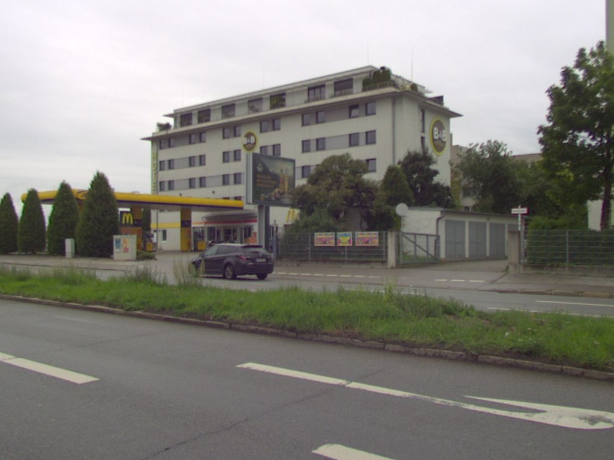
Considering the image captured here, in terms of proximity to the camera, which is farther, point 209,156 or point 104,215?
point 209,156

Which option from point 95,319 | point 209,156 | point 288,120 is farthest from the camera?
point 209,156

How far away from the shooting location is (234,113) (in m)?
73.2

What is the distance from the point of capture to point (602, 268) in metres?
22.4

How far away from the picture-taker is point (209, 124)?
7446 cm

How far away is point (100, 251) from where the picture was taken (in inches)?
1695

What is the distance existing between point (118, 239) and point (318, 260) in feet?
53.0

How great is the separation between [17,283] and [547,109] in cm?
1996

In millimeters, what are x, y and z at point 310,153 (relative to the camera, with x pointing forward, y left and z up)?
(64375, -265, 7890)

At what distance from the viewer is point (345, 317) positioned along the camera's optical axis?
327 inches

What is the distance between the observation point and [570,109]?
71.7ft

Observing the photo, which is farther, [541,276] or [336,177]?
[336,177]

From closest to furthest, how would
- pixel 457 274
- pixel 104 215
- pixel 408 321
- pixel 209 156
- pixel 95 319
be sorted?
1. pixel 408 321
2. pixel 95 319
3. pixel 457 274
4. pixel 104 215
5. pixel 209 156

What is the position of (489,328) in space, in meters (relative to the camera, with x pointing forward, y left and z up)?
(7.48, -2.18, -1.15)

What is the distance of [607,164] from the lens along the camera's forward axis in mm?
22366

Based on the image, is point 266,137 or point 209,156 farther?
point 209,156

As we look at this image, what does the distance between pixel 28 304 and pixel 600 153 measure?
1928 centimetres

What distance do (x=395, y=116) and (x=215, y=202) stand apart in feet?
66.7

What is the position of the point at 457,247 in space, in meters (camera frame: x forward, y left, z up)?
(34.18, -8.26, -0.93)

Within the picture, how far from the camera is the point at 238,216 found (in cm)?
7082

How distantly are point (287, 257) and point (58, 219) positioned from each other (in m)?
23.8

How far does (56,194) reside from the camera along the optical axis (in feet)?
169

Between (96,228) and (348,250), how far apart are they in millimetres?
21215
